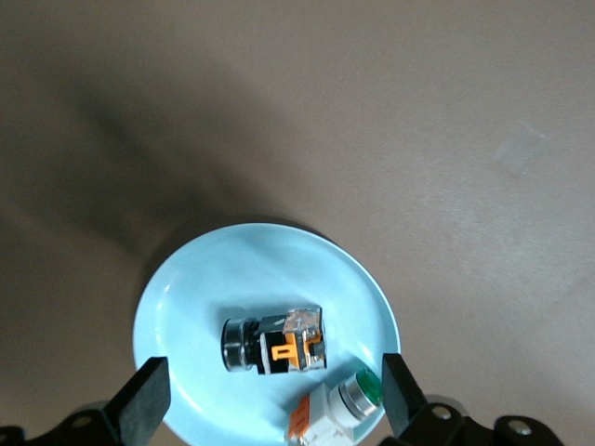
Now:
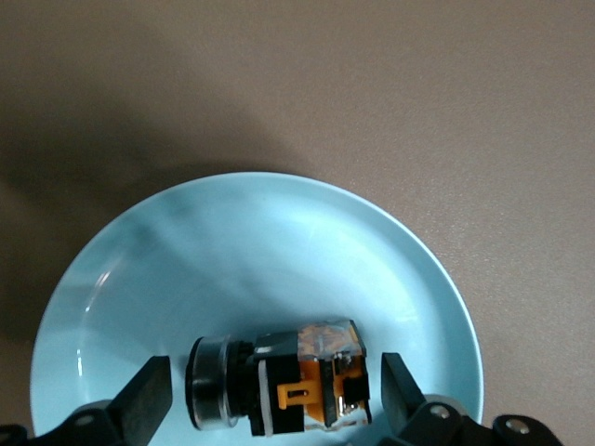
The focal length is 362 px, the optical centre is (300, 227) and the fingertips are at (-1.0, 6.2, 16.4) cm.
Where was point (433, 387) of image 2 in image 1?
[370, 342]
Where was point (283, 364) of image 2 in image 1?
[274, 336]
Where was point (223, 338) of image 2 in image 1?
[241, 320]
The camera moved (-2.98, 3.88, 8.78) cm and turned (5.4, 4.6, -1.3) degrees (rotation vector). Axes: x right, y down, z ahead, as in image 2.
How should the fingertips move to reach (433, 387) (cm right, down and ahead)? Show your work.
Match in image 1: (370, 342)
Lens distortion: small
Corrected for the turn = (370, 342) rotated by (-5.4, -4.6, 1.3) degrees = (339, 380)
Parallax in x = 339 - 433 = -94 px
Pixels from centre = 339 - 300 = 39 px
Depth = (focal length * move right - pixels from centre * move ahead) / parallax = (362 * (-2.98) - 39 * 8.78) / (-94) = (-1078.76 - 342.42) / (-94) = -1421.18 / (-94) = 15.1 cm
Right of the camera = (x - centre x) * depth / focal length = (433 - 300) * 15.1 / 362 = 5.5 cm
Down from the camera = (y - centre y) * depth / focal length = (387 - 227) * 15.1 / 362 = 6.7 cm
From the fingertips = (right, down, depth) - fingertips = (5.5, 6.7, 15.1) - (-1.0, 6.2, 16.4) = (6.5, 0.5, -1.3) cm
Between the fingers? no
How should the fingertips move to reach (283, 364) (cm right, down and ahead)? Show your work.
Match in image 1: (274, 336)
Lens distortion: small
Corrected for the turn = (274, 336) rotated by (-5.4, -4.6, 1.3) degrees = (240, 375)
Parallax in x = 240 - 283 = -43 px
Pixels from centre = 240 - 300 = -60 px
Depth = (focal length * move right - pixels from centre * move ahead) / parallax = (362 * (-2.98) - (-60) * 8.78) / (-43) = (-1078.76 - (-526.8)) / (-43) = -551.96 / (-43) = 12.8 cm
Right of the camera = (x - centre x) * depth / focal length = (283 - 300) * 12.8 / 362 = -0.6 cm
Down from the camera = (y - centre y) * depth / focal length = (364 - 227) * 12.8 / 362 = 4.8 cm
From the fingertips = (right, down, depth) - fingertips = (-0.6, 4.8, 12.8) - (-1.0, 6.2, 16.4) = (0.4, -1.4, -3.6) cm
Between the fingers? maybe
